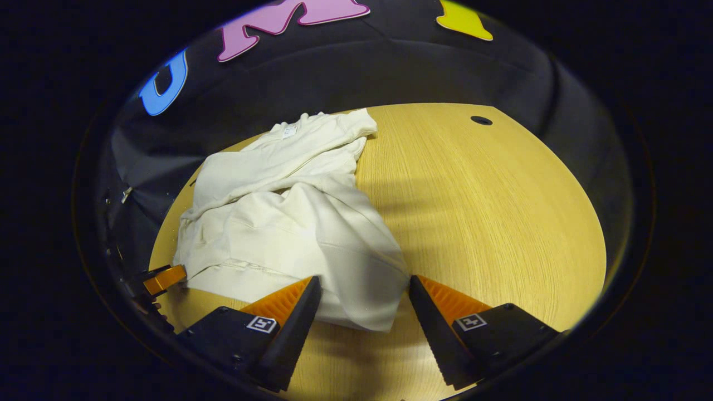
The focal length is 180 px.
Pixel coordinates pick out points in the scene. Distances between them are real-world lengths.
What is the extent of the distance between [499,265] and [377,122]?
0.381 m

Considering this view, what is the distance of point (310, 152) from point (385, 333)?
0.301m

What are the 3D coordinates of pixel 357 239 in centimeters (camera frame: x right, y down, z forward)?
(0.0, 3.5, 15.9)

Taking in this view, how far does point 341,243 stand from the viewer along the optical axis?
15.4 cm

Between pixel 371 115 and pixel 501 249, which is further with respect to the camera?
pixel 371 115

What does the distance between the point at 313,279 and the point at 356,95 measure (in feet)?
1.562

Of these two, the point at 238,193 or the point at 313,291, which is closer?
the point at 313,291

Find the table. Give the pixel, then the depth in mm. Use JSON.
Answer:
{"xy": [489, 223], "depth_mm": 161}

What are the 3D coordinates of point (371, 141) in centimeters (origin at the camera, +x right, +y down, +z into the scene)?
(2.5, -13.6, 31.9)

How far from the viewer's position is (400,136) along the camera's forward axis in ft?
1.017

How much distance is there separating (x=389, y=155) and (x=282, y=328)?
0.284m

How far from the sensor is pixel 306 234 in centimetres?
17.2

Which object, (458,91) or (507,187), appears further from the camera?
(458,91)

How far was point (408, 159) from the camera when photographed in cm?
26.0

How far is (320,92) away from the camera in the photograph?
0.373 metres

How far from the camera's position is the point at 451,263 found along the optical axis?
0.484 ft

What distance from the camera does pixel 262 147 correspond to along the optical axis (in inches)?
15.09

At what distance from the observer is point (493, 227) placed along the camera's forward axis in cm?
15.7
